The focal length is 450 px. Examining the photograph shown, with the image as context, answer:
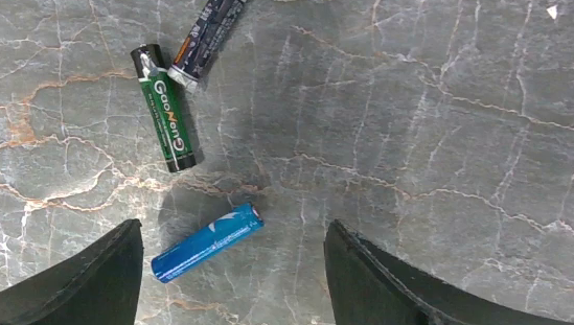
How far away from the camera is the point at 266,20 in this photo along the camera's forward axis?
0.15m

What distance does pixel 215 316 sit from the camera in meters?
0.17

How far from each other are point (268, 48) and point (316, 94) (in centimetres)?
2.2

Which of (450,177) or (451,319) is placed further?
(450,177)

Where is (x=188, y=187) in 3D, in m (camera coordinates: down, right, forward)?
(0.009, -0.035, 0.158)

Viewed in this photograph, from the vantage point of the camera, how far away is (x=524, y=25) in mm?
148

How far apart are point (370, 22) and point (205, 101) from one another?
59 millimetres

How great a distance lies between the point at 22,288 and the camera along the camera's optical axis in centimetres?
8.3

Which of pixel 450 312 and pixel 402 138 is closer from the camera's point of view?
pixel 450 312

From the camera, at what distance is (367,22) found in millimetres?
149

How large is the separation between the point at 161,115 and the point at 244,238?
0.05 metres

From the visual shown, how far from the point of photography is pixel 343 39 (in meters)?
0.15

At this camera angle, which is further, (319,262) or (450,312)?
(319,262)

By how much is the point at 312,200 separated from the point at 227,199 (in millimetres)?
30

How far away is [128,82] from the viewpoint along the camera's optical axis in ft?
0.50

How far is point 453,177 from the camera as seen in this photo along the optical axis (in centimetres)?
15.5

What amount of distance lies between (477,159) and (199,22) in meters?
0.10

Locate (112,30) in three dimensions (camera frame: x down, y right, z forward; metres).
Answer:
(-0.045, -0.060, 0.151)

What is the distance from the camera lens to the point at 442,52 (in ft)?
0.49

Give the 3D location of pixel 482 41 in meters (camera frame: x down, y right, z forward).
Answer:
(-0.038, 0.060, 0.149)

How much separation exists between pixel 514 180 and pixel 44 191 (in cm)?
16.5
